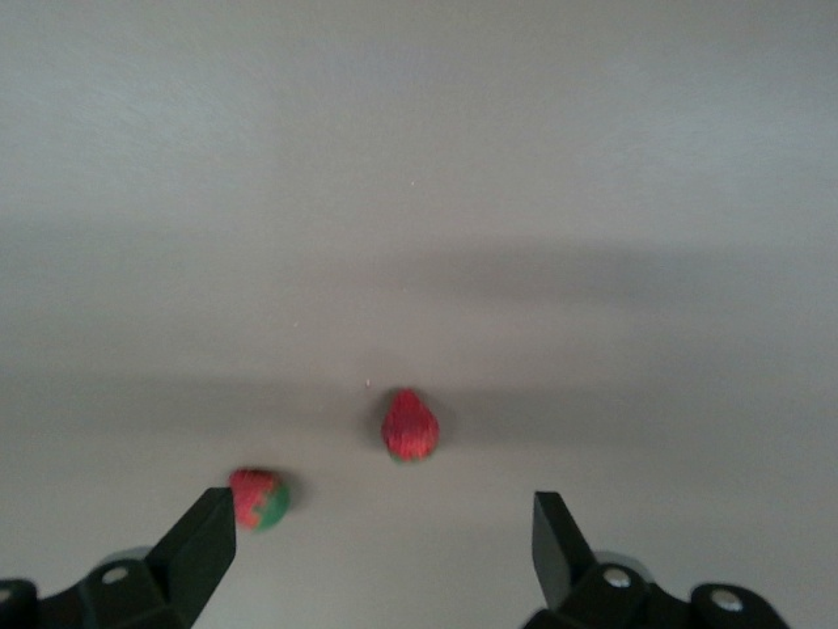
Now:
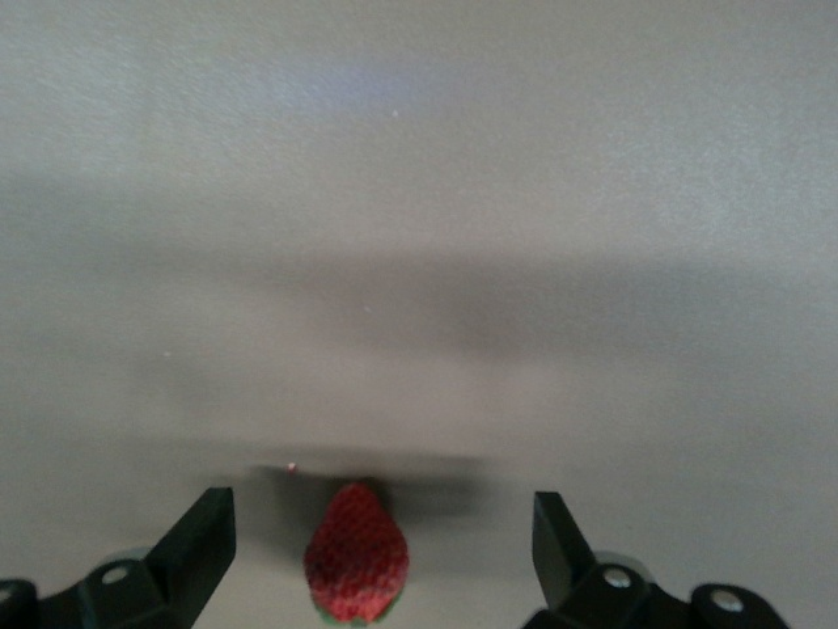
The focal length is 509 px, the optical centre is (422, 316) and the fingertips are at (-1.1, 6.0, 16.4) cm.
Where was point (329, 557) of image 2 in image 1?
[395, 426]
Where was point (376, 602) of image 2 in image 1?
[423, 448]
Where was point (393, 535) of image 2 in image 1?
[430, 414]
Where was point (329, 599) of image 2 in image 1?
[398, 447]
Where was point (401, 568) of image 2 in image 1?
[435, 431]
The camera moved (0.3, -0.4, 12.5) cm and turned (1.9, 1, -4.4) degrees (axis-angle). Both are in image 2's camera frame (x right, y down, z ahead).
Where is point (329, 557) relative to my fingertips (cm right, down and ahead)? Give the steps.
Match in image 1: (395, 426)
Lens distortion: small
Without the rotation = (395, 426) rotated by (-1.9, -1, 4.4) degrees = (377, 441)
Shift in y = 441 − 557 = -116 px
Pixels from centre = 441 − 316 = 125 px
Depth = (focal length × move down − pixels from centre × move ahead) / shift = (509 × (-0.4) − 125 × 12.5) / (-116) = (-203.6 − 1562.5) / (-116) = -1766.1 / (-116) = 15.2 cm
Right of the camera = (x − centre x) × depth / focal length = (329 − 422) × 15.2 / 509 = -2.8 cm
Down from the camera = (y − centre y) × depth / focal length = (557 − 316) × 15.2 / 509 = 7.2 cm
Offset = (right, down, depth) − fingertips = (-2.8, 7.2, 15.2) − (-1.1, 6.0, 16.4) = (-1.7, 1.2, -1.2) cm
Would closing now pinch that exact spot? maybe
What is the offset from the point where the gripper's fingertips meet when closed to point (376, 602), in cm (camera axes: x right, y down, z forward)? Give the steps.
Match in image 1: (423, 448)
Lens distortion: small
Without the rotation = (423, 448) rotated by (-1.9, -1, 4.4) degrees = (403, 466)
Shift in y = 466 − 602 = -136 px
Pixels from centre = 466 − 316 = 150 px
Depth = (focal length × move down − pixels from centre × move ahead) / shift = (509 × (-0.4) − 150 × 12.5) / (-136) = (-203.6 − 1875) / (-136) = -2078.6 / (-136) = 15.3 cm
Right of the camera = (x − centre x) × depth / focal length = (376 − 422) × 15.3 / 509 = -1.4 cm
Down from the camera = (y − centre y) × depth / focal length = (602 − 316) × 15.3 / 509 = 8.6 cm
Offset = (right, down, depth) − fingertips = (-1.4, 8.6, 15.3) − (-1.1, 6.0, 16.4) = (-0.3, 2.6, -1.1) cm
Would closing now pinch that exact spot? no
